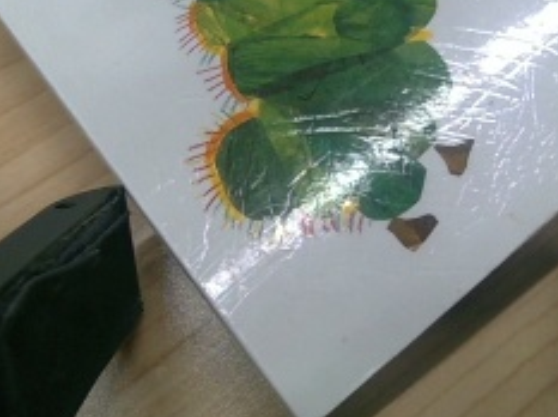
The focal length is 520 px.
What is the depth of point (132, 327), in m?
0.09
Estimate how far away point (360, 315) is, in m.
0.08
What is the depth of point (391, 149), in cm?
8.6
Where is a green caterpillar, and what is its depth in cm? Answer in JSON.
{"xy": [312, 8], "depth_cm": 9.3}
